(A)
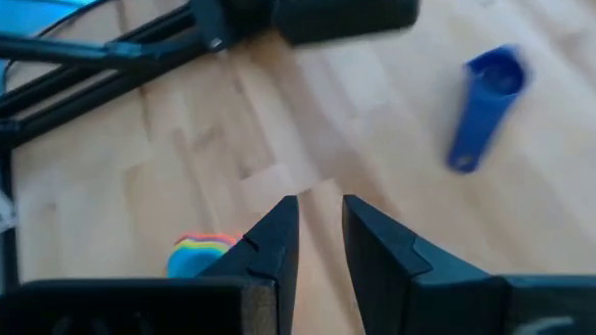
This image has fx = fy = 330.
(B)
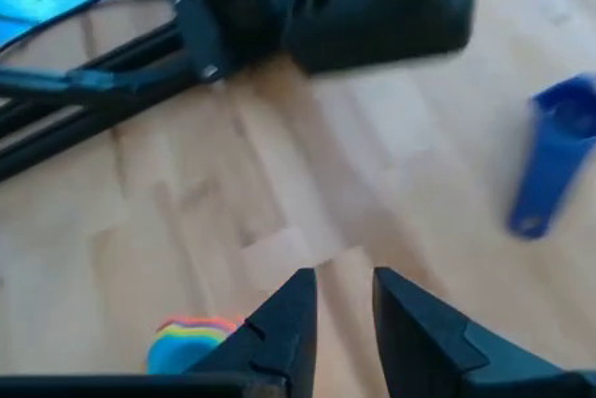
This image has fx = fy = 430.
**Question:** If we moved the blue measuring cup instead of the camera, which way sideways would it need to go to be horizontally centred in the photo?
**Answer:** left

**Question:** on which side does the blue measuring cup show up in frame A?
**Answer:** right

